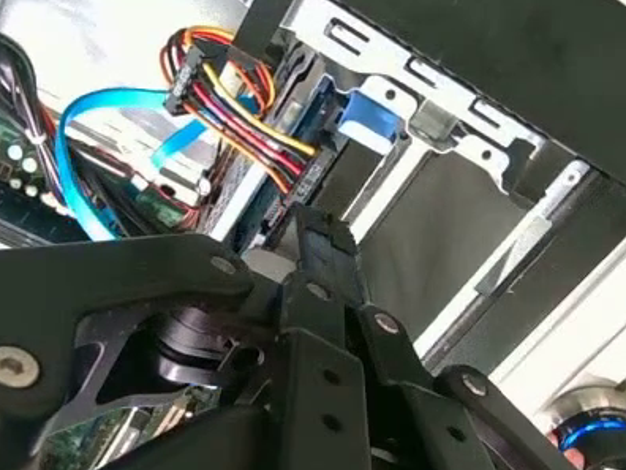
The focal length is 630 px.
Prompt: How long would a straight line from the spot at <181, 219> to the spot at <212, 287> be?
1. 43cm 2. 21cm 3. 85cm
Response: 2

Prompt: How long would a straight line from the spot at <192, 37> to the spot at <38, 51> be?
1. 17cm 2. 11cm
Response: 1

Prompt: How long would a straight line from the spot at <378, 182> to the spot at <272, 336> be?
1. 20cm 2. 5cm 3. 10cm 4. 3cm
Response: 3

